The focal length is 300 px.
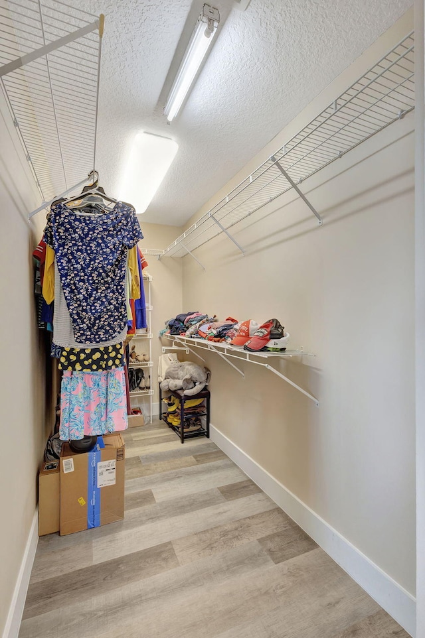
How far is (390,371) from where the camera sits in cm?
133

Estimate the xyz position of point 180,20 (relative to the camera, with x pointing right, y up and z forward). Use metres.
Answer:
(-0.14, 1.26, 1.26)

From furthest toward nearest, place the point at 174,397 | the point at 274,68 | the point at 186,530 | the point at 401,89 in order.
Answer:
1. the point at 174,397
2. the point at 186,530
3. the point at 274,68
4. the point at 401,89

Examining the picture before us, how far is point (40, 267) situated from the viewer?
1748 millimetres

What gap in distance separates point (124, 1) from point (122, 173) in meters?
1.48

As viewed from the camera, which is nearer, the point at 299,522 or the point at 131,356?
the point at 299,522

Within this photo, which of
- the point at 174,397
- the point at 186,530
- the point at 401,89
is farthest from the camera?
the point at 174,397

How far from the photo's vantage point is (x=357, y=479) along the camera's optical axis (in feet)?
4.87

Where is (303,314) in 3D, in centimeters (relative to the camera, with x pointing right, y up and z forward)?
(57, 3, 185)

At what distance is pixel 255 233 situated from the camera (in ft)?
7.79

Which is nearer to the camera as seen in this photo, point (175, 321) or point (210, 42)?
point (210, 42)

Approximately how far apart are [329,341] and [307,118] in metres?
1.33

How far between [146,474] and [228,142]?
2684 millimetres

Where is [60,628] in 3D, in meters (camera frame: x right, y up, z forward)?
(-0.65, -1.32, 1.27)

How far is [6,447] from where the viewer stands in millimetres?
1196

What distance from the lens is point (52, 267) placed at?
1709 millimetres

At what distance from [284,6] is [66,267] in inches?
60.7

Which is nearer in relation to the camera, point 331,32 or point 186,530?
point 331,32

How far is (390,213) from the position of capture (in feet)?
4.35

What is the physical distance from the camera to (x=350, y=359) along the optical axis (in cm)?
153

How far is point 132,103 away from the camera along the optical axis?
68.4 inches

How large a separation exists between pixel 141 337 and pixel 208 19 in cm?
319

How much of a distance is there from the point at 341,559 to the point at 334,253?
1624 millimetres
